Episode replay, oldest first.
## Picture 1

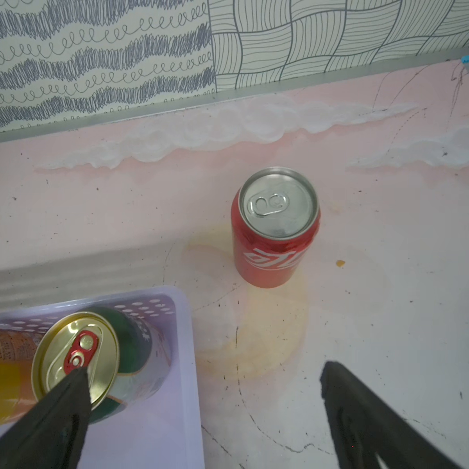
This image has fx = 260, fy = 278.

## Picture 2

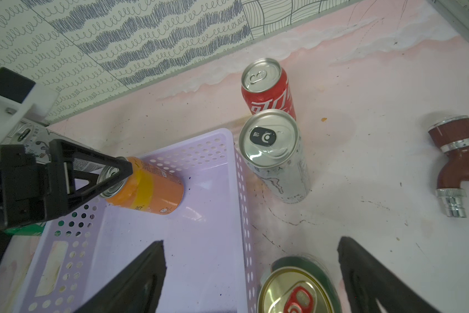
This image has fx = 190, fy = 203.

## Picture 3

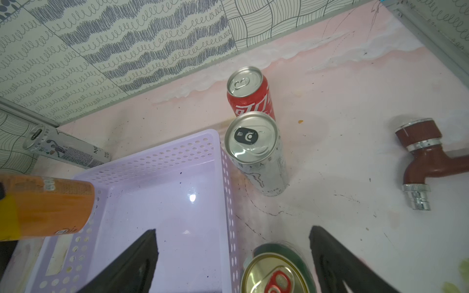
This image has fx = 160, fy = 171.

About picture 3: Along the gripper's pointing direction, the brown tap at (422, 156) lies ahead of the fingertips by 4.7 in.
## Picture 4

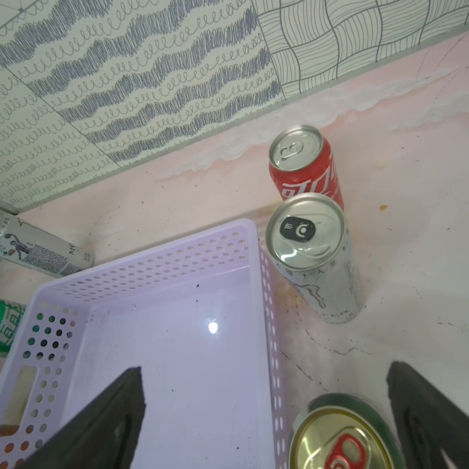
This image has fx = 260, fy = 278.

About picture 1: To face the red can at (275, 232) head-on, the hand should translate 1.8 in right and 0.3 in up.
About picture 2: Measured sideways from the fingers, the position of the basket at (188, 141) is 3.7 in left.
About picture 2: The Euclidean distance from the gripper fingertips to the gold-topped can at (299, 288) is 2.9 in.
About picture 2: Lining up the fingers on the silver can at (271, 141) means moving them 0.7 in right and 0.7 in up.
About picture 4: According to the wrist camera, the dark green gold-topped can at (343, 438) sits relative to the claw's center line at 2.7 in down.
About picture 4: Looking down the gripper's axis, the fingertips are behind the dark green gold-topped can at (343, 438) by 0.7 in.
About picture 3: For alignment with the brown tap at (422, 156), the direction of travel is right.
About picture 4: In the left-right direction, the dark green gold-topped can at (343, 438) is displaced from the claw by 1.6 in right.
